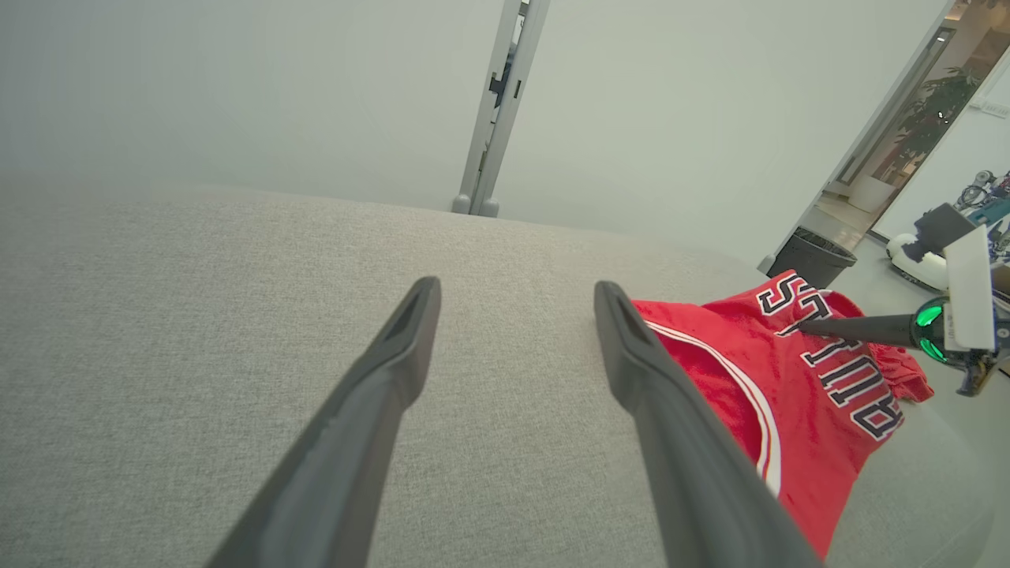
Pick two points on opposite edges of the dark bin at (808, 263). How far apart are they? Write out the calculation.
Actual size ≈ 18.6 cm
Endpoints: (782, 249), (835, 278)
Apparent size = √((835 - 782)² + (278 - 249)²) = 60 px
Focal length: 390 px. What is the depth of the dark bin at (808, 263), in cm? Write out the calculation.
Distance = focal length · actual size / apparent size = 390 · 18.6 / 60 = 120.9 cm
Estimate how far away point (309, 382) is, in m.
0.233
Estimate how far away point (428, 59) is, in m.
0.698
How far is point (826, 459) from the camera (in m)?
0.282
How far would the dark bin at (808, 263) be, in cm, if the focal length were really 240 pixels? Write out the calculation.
Distance = focal length · actual size / apparent size = 240 · 18.6 / 60 = 74.4 cm
